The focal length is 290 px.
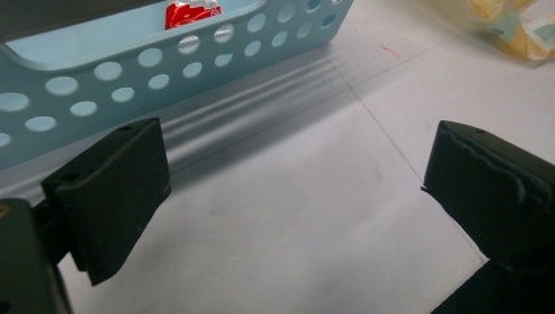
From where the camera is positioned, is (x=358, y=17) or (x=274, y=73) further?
(x=358, y=17)

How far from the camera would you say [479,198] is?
7.2 cm

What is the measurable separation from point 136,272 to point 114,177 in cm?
6.3

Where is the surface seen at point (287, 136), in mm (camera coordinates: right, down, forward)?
(5, -10, 143)

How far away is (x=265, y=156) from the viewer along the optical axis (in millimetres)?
137

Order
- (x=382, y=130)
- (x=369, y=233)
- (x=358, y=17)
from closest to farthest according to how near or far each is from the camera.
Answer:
(x=369, y=233), (x=382, y=130), (x=358, y=17)

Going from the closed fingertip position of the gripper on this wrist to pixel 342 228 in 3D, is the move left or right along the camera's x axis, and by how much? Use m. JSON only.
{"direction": "right", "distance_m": 0.025}

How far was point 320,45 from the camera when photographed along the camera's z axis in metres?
0.17

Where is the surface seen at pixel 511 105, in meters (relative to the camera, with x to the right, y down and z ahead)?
(0.145, -0.032, 0.174)

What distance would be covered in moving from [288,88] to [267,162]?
0.149 ft

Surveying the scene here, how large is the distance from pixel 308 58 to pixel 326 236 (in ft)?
0.33

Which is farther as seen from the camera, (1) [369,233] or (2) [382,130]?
(2) [382,130]

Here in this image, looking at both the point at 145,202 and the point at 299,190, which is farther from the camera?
the point at 299,190

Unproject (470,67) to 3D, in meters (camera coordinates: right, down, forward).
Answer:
(0.124, -0.058, 0.181)

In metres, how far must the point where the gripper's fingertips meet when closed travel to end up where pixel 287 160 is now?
0.03

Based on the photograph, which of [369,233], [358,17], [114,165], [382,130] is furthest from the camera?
[358,17]

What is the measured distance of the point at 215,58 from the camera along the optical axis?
0.12 metres

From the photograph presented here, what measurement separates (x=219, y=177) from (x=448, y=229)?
11.2 cm

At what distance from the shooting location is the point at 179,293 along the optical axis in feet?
0.36

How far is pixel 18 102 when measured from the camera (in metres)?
0.09

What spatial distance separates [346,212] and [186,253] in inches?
2.85

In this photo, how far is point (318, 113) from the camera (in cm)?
15.1

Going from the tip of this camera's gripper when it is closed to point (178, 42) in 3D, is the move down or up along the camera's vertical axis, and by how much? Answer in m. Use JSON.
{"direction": "up", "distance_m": 0.037}

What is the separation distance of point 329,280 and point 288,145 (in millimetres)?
64

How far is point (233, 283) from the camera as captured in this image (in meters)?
0.11

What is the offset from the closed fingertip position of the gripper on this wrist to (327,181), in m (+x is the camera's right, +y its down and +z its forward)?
(0.020, 0.016, 0.029)

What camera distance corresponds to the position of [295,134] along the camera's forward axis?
144 millimetres
